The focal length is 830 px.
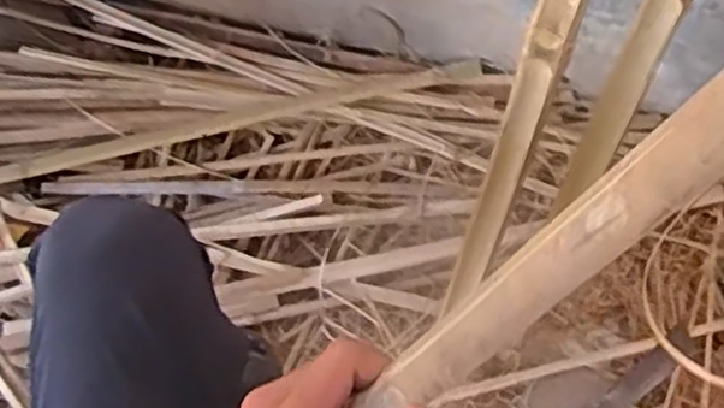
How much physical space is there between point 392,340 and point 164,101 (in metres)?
0.434

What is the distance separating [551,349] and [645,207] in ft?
2.647

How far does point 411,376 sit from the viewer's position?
1.105 feet

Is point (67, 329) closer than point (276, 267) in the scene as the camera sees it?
Yes

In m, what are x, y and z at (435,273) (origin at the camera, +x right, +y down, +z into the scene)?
(0.098, 0.092, 1.078)

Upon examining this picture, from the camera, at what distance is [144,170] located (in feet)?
3.665

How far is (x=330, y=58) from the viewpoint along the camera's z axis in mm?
1151

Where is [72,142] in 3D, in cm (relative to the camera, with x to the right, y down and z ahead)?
(-36.9, -7.7, 110.1)

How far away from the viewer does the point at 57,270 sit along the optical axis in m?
0.534

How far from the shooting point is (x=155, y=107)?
1.119 meters

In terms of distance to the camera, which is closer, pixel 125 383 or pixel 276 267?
pixel 125 383

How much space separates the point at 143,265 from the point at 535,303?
0.312m

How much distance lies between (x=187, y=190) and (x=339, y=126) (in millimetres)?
217

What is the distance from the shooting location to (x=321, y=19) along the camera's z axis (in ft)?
3.723

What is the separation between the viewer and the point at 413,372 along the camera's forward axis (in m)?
0.336

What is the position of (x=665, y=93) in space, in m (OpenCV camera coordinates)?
(0.375, -0.136, 1.007)

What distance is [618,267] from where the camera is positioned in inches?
40.05

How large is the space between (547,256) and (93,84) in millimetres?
970

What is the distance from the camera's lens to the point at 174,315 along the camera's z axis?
1.780 ft

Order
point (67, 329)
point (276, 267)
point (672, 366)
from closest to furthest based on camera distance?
point (67, 329)
point (672, 366)
point (276, 267)

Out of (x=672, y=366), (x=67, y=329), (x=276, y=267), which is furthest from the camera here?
(x=276, y=267)

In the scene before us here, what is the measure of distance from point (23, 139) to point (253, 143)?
0.945 ft

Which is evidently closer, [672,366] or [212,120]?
[672,366]
